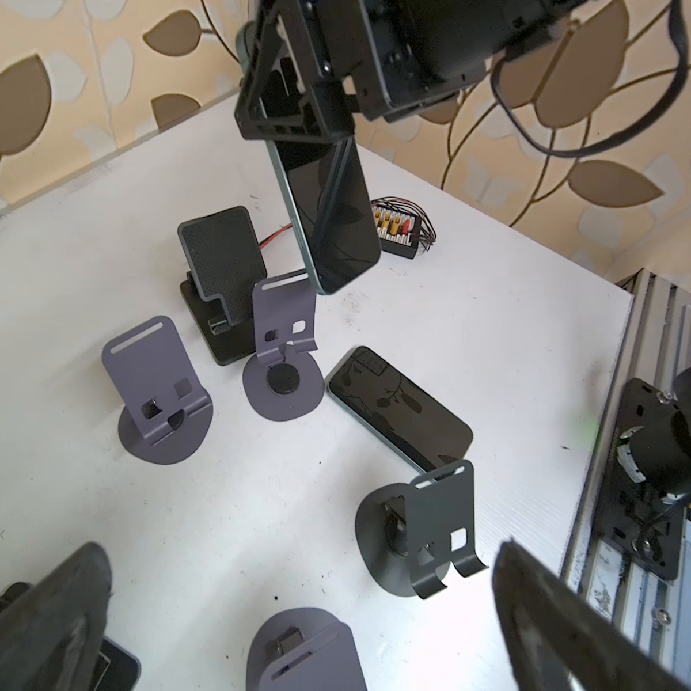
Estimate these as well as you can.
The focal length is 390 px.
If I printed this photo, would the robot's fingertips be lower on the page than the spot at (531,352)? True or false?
True.
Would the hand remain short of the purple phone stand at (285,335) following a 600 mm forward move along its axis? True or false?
False.
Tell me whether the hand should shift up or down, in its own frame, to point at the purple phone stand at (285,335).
You'd move down.
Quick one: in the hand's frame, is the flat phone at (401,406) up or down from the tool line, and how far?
Go 146 mm down.
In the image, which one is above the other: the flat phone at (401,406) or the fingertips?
In the image, the flat phone at (401,406) is above the fingertips.
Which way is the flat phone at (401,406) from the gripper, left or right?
Right for the flat phone at (401,406).
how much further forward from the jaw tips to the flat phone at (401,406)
Roughly 264 mm ahead of the tips.
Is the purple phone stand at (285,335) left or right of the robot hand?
Should be left.
